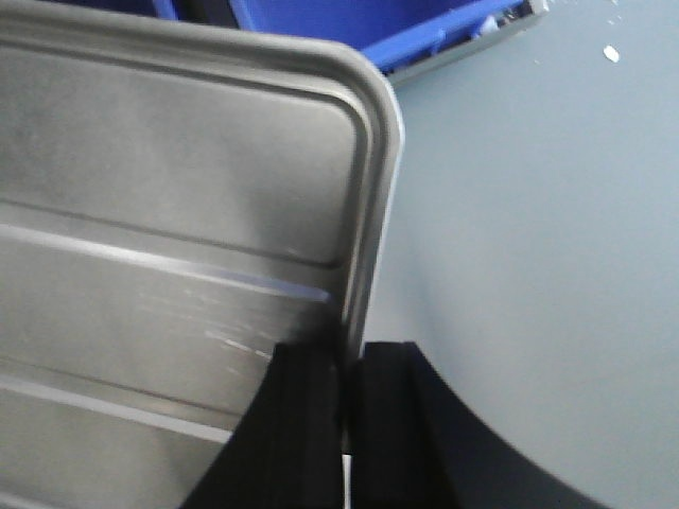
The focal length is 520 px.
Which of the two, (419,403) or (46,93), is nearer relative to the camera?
(419,403)

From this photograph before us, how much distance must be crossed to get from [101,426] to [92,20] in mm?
103

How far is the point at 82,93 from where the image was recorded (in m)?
0.111

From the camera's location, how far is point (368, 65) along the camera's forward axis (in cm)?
9.7

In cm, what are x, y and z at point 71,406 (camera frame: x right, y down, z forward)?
(-7.2, 4.6, 14.1)

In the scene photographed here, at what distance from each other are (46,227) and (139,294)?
2.8 cm

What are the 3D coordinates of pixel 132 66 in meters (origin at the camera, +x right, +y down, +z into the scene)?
(-0.043, -0.035, 0.108)

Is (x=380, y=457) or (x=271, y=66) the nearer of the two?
(x=380, y=457)

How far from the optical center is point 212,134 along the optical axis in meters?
0.111

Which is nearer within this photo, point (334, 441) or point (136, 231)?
point (334, 441)

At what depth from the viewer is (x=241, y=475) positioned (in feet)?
0.222

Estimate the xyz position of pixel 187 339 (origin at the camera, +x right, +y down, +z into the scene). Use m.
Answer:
(-0.035, 0.024, 0.119)

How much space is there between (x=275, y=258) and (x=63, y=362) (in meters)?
0.067

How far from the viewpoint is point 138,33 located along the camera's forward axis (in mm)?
102

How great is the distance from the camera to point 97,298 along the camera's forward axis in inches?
4.86

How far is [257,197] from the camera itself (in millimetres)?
114

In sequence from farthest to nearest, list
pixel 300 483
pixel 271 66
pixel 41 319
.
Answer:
pixel 41 319
pixel 271 66
pixel 300 483

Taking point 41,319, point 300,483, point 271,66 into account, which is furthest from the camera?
point 41,319

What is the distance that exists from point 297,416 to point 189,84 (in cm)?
6.9

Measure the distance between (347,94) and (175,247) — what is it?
0.155 ft

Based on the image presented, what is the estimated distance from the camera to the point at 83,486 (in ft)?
0.511

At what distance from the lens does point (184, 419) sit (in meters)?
0.138
